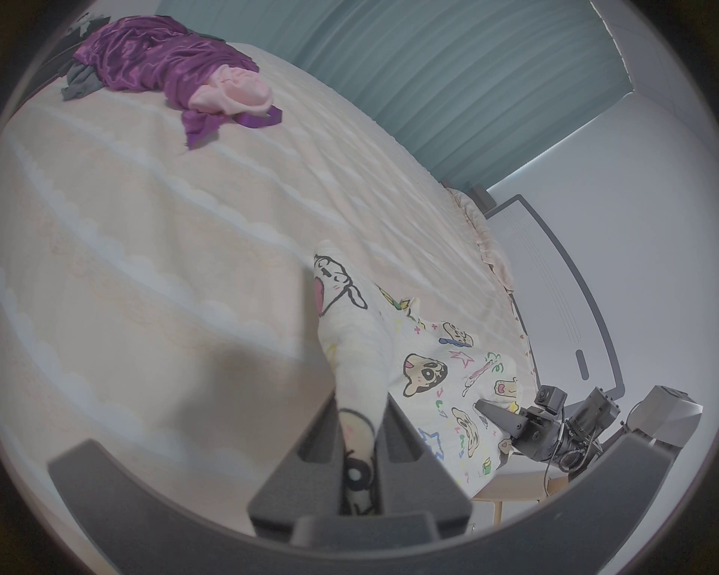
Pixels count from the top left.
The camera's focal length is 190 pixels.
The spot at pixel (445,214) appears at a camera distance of 67 centimeters.
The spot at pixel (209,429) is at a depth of 7 centimeters.
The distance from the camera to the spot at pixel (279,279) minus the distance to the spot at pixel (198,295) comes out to 4 centimeters.
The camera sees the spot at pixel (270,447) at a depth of 8 centimeters.
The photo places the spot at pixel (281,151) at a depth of 21 centimeters.
